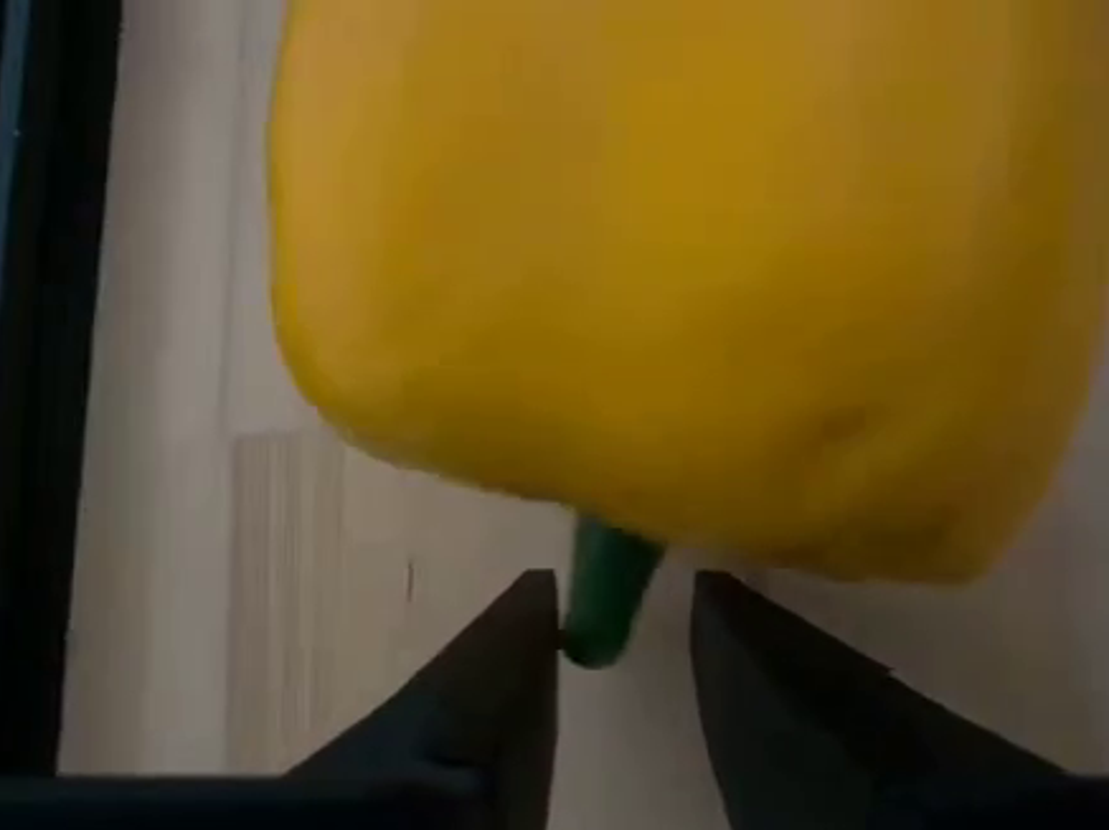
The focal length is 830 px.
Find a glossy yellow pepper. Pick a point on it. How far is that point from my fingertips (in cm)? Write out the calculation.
Where the fingertips would meet: pixel (643, 608), depth ≈ 11.0 cm
Glossy yellow pepper: pixel (694, 237), depth ≈ 5.4 cm
Ahead = object depth - fingertip depth = 5.4 - 11.0 = -5.6 cm
Right of the fingertips ≈ -0.2 cm
Down from the fingertips ≈ -3.4 cm
Distance = sqrt(ahead^2 + right^2 + down^2) = sqrt((-5.6)^2 + (-0.2)^2 + (-3.4)^2) = 6.6 cm
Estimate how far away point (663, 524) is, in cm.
6.2
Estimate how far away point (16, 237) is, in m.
0.16
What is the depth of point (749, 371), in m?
0.06
